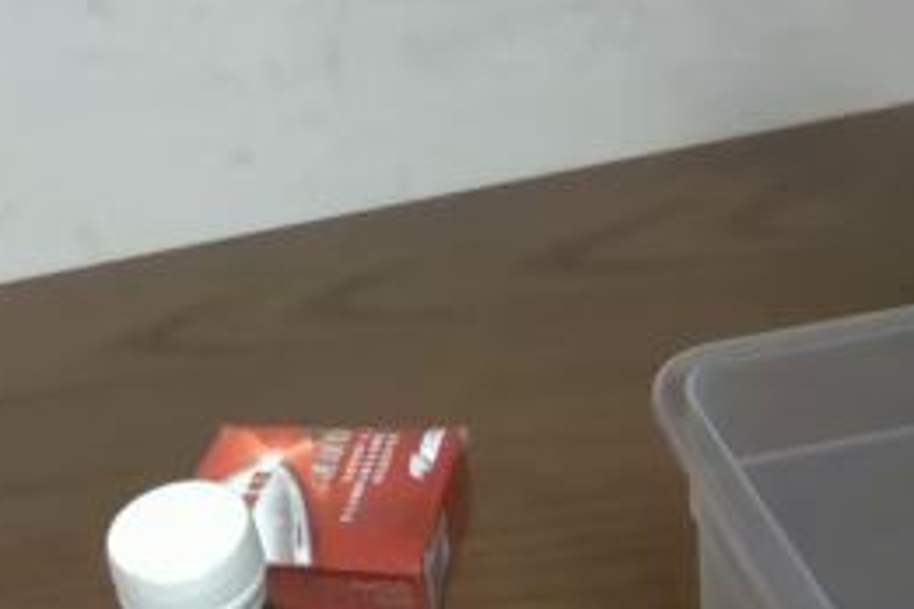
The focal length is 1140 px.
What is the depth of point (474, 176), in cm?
60.9
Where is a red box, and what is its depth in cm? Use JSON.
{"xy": [355, 491], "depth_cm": 35.0}
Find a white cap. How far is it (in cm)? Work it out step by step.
Pixel: (183, 537)
Edges: (116, 589), (258, 541)
Size in the image = sqrt((258 - 116)^2 + (589 - 541)^2) = 150 px
Physical size: about 2.9 cm
Distance = focal length * physical size / size in the image = 1140 * 2.9 / 150 = 22.0 cm
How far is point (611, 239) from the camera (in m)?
0.540
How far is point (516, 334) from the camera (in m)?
0.481
